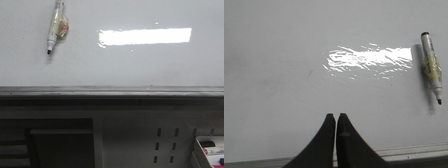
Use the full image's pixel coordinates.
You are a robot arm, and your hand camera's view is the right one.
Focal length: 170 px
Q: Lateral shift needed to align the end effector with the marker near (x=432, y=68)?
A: That's 15.8 cm right.
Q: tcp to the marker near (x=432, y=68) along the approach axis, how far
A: The marker near (x=432, y=68): 16.9 cm.
